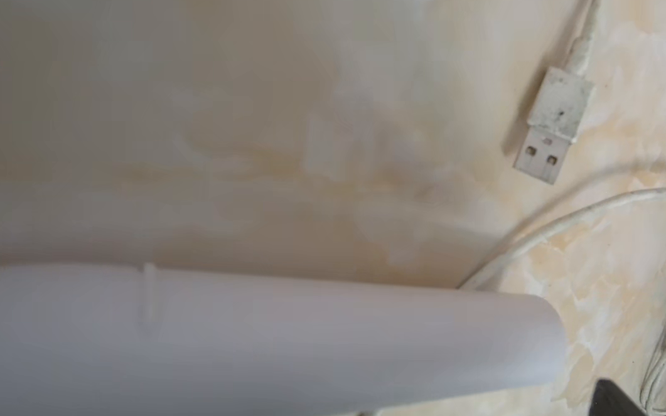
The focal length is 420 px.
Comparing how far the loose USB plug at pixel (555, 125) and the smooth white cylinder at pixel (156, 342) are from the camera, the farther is the loose USB plug.
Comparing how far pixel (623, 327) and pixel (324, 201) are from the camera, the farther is pixel (623, 327).
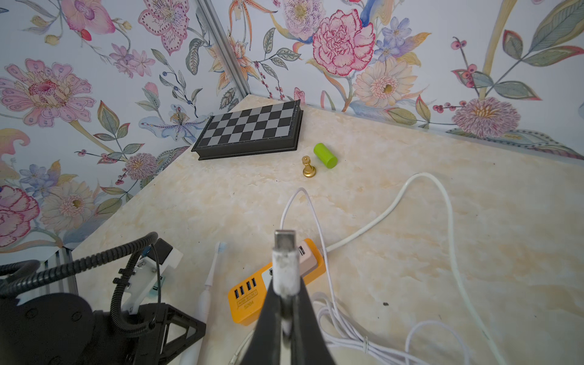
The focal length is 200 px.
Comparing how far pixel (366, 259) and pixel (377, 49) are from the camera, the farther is pixel (377, 49).
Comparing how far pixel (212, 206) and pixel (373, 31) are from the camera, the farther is pixel (212, 206).
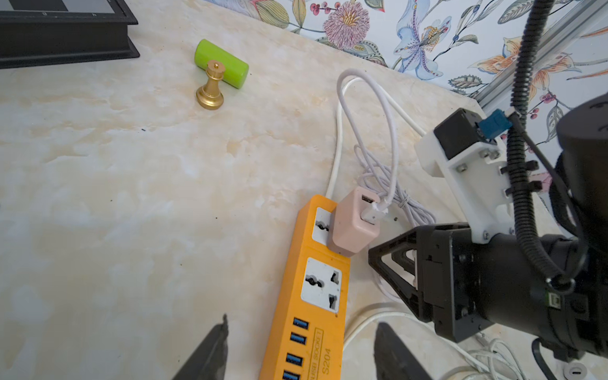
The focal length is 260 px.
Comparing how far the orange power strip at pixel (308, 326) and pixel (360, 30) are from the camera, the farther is pixel (360, 30).
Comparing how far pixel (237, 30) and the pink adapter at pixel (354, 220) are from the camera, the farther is pixel (237, 30).
